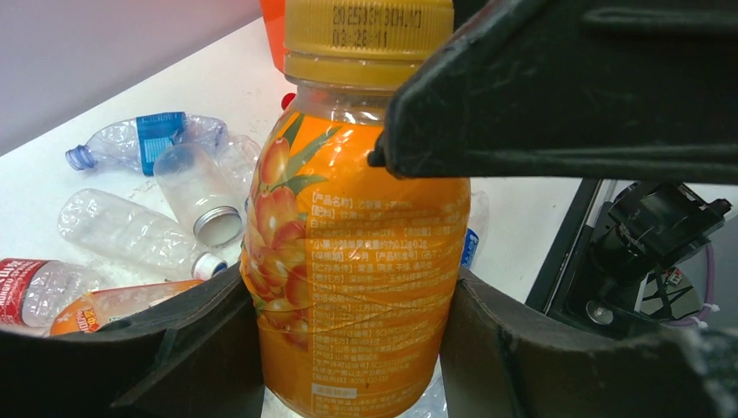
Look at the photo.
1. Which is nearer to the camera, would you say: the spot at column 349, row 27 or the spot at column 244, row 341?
The spot at column 349, row 27 is in front.
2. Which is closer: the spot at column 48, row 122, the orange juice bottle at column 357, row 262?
The orange juice bottle at column 357, row 262 is nearer.
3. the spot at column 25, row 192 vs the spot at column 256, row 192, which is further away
The spot at column 25, row 192.
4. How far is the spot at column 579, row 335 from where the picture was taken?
The depth is 6.7 centimetres.
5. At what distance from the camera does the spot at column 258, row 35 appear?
Depth: 75.4 centimetres.
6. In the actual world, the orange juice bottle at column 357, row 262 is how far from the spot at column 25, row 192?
It's about 61.4 centimetres.
